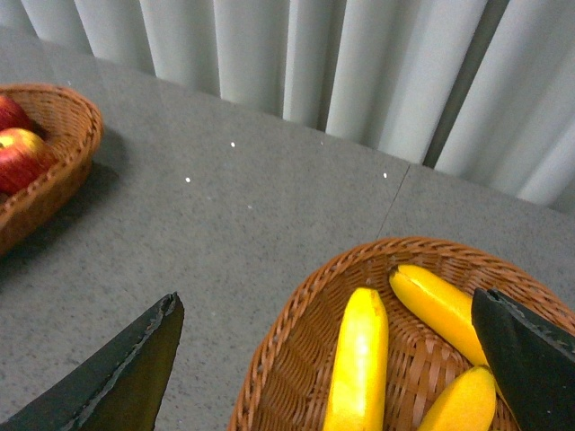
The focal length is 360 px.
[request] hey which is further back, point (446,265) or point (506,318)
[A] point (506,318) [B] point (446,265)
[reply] B
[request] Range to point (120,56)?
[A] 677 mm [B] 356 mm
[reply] A
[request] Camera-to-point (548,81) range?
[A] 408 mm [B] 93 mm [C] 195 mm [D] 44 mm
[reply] A
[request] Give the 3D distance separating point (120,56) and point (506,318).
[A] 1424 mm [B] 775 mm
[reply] B
